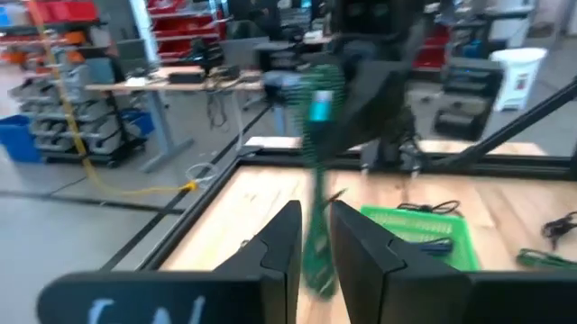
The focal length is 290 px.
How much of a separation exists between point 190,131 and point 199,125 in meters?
0.196

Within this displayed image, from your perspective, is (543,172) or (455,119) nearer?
(455,119)

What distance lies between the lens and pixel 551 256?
40.1 centimetres

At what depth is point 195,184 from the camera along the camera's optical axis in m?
2.357

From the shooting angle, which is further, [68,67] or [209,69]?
[68,67]

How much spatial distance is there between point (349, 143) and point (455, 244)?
0.328m

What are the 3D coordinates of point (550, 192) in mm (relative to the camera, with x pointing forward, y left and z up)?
(551, -495, -52)

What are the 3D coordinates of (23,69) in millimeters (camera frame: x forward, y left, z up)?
(2599, 2400, 856)

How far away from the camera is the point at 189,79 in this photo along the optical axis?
2038mm

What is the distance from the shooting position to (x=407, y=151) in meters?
0.648

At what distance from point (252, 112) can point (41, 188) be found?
2.261 metres

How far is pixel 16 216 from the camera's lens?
2.161m

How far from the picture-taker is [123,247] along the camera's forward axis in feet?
5.782

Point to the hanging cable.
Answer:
(317, 256)

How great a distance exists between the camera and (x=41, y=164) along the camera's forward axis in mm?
2926

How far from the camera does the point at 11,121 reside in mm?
2906

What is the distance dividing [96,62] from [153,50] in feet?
8.693

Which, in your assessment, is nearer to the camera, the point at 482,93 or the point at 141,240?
the point at 482,93
